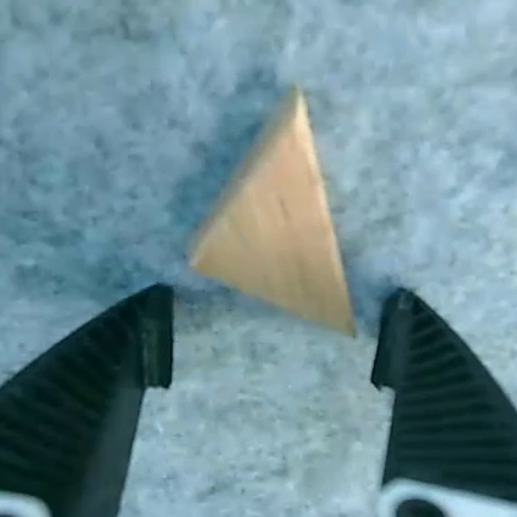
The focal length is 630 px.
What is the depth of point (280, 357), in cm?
12.7
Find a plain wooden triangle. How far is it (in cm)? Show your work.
Location: (266, 242)
Edge pixels: (194, 240), (327, 210)
Span in pixels = √((327 − 194)² + (240 − 210)²) = 136 px
Real span ≈ 2.3 cm
Depth = focal length × real span ÷ span in pixels = 630 × 2.3 ÷ 136 = 10.7 cm
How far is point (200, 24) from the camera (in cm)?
9.3
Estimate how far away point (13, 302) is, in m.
0.118
